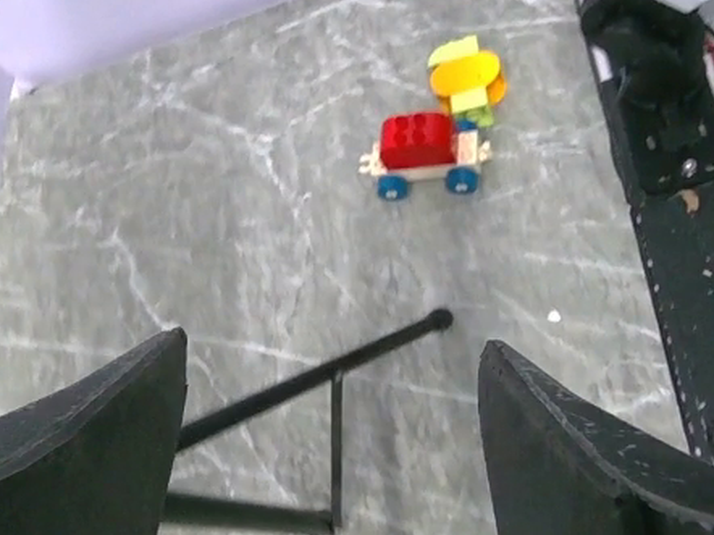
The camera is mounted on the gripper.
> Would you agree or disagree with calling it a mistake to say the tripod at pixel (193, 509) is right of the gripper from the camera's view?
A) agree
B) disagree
A
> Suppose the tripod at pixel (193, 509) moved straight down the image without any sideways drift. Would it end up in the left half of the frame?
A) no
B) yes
B
